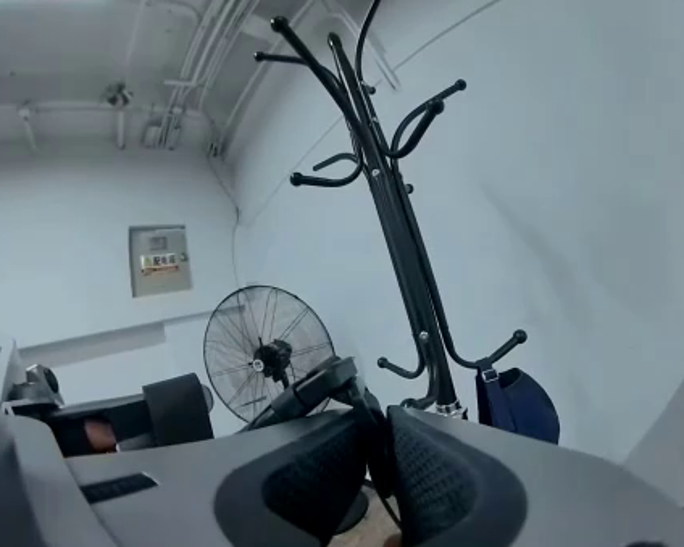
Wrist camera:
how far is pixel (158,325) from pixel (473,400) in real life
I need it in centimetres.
235.9 cm
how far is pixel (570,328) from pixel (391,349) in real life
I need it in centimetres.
78.7 cm
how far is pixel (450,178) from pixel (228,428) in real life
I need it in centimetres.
250.2 cm
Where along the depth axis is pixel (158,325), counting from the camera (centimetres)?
Looks like 186.5 cm.
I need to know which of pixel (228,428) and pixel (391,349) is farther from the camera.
That would be pixel (228,428).
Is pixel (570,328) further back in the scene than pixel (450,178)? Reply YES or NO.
NO.
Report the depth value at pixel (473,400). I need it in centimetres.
Estimated at 82.9 cm.
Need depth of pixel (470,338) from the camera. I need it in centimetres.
Roughly 86.3 cm.
